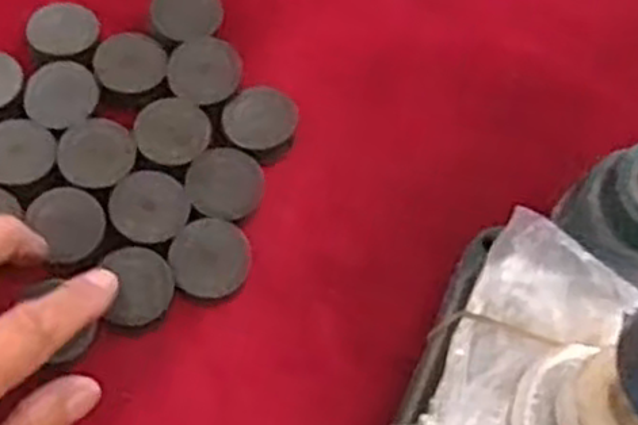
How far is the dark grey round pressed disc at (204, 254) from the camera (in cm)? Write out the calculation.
Endpoints: (167, 258), (251, 258)
True size ≈ 3.5 cm
Apparent size = 251 - 167 = 84 px
Focal length ≈ 960 px
Depth = focal length * true size / apparent size = 960 * 3.5 / 84 = 40.0 cm
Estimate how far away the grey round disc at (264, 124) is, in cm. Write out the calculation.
Endpoints: (225, 105), (292, 144)
True size ≈ 3.4 cm
Apparent size = sqrt((292 - 225)^2 + (144 - 105)^2) = 78 px
Depth = focal length * true size / apparent size = 960 * 3.4 / 78 = 41.8 cm
